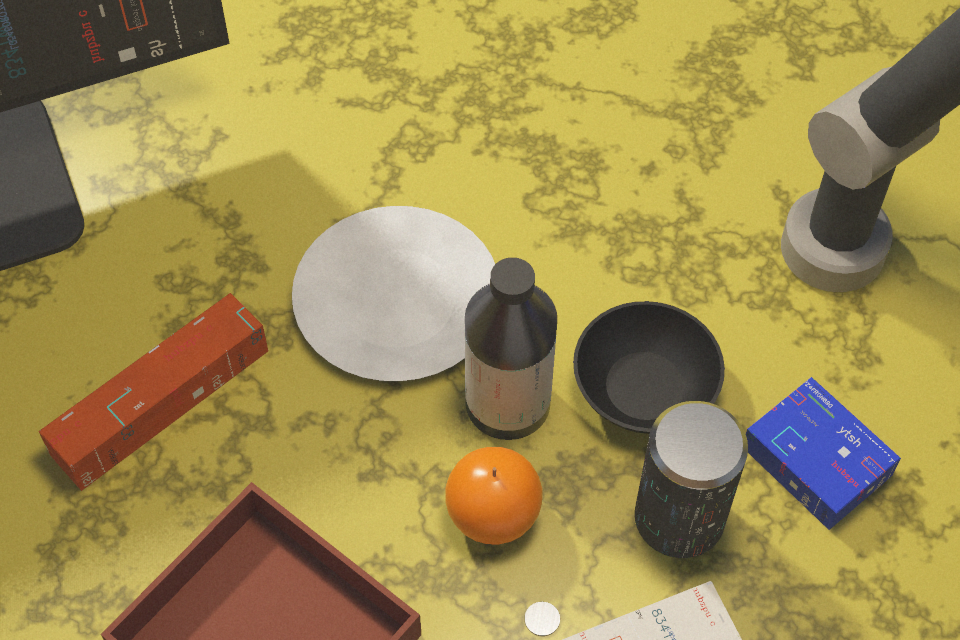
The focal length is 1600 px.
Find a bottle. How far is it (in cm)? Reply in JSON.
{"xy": [509, 352], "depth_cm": 109.8}
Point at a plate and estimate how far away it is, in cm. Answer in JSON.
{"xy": [390, 292], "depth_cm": 126.7}
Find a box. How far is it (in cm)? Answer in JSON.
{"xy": [154, 391], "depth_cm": 117.8}
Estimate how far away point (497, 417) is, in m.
1.175
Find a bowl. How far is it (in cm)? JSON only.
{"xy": [646, 363], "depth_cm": 123.4}
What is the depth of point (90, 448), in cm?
115.3
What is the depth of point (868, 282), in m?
1.271
